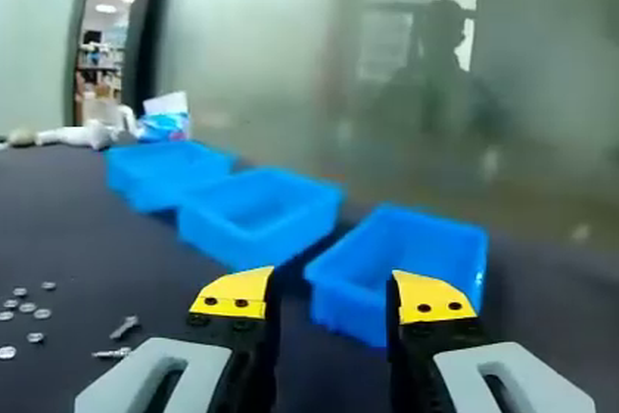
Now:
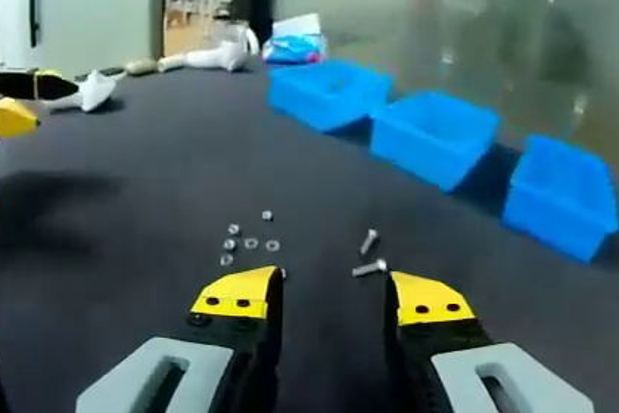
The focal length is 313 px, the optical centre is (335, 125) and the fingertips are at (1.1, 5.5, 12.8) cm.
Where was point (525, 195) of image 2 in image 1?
[333, 290]
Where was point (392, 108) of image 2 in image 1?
[210, 190]
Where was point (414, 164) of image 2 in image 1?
[215, 250]
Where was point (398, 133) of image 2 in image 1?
[201, 219]
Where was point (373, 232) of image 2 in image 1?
[133, 318]
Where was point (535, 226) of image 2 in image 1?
[350, 323]
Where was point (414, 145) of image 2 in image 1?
[210, 229]
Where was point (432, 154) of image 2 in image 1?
[230, 242]
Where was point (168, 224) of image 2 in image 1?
out of view
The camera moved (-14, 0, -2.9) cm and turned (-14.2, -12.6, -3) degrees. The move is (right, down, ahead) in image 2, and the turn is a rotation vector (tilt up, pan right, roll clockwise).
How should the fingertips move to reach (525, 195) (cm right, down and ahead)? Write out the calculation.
Match in image 1: (333, 290)
Lens distortion: too large to triangulate
Depth ≈ 24.3 cm
Right of the camera ≈ 17.3 cm
Down from the camera ≈ 6.4 cm
From the fingertips = (right, down, depth) − fingertips = (17.3, 6.4, 24.3) − (1.1, 5.5, 12.8) = (16.2, 0.9, 11.5) cm
Is that point where the fingertips would close? no
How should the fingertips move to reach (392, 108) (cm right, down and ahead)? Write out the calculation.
Match in image 1: (210, 190)
Lens distortion: too large to triangulate
Depth ≈ 37.5 cm
Right of the camera = (x − centre x) × depth / focal length = (392 − 335) × 37.5 / 313 = 6.8 cm
Down from the camera = (y − centre y) × depth / focal length = (108 − 125) × 37.5 / 313 = -2.0 cm
From the fingertips = (right, down, depth) − fingertips = (6.8, -2.0, 37.5) − (1.1, 5.5, 12.8) = (5.7, -7.5, 24.7) cm
Is that point where the fingertips would close? no
